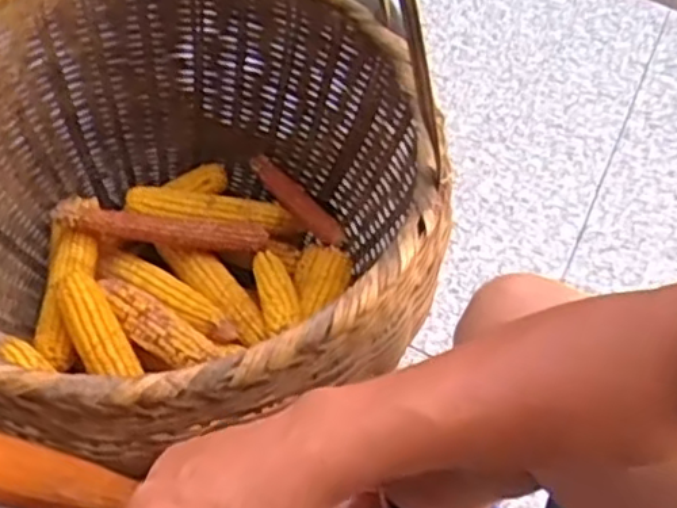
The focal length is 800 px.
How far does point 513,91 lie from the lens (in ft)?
4.078

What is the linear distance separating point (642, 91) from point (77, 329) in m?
0.928

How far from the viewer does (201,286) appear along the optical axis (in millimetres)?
935

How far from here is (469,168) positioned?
3.814 ft

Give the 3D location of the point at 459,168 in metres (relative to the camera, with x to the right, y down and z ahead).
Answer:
(0.174, -0.124, 1.157)

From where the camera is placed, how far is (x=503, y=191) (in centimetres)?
114.3

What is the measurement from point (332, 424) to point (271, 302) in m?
0.502

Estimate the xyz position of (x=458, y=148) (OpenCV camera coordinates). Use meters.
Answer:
(0.176, -0.156, 1.180)

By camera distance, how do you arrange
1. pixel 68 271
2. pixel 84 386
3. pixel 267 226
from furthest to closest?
pixel 267 226 > pixel 68 271 > pixel 84 386

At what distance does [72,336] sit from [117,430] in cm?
31.8

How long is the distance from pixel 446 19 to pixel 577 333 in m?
1.010

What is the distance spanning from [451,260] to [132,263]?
41.9 cm

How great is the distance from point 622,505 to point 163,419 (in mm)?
298

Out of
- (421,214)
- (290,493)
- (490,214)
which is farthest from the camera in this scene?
(490,214)

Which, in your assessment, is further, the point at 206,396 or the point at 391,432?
the point at 206,396

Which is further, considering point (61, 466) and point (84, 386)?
point (84, 386)

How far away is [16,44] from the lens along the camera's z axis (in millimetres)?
851

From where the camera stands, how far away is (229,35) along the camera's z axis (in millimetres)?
936

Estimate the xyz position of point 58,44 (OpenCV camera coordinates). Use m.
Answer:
(-0.320, -0.240, 0.886)

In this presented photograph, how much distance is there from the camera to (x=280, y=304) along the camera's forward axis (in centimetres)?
88.4

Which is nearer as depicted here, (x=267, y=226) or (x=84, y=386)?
(x=84, y=386)

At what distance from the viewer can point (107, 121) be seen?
984mm

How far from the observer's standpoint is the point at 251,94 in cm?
98.9
